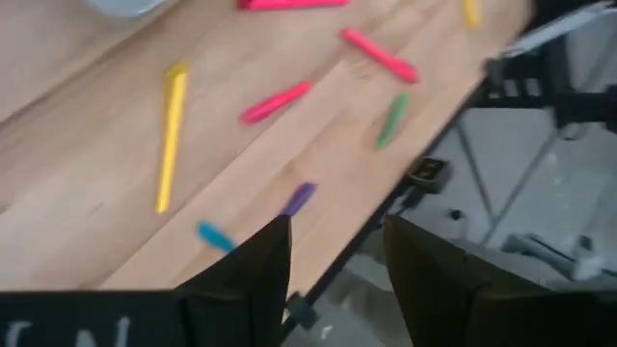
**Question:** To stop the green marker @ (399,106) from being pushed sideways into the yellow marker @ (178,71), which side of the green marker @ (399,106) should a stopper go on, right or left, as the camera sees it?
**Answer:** left

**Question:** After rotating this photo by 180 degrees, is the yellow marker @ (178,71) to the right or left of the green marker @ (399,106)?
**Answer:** right

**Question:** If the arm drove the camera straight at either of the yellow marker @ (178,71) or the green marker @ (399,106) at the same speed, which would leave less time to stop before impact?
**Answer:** the yellow marker

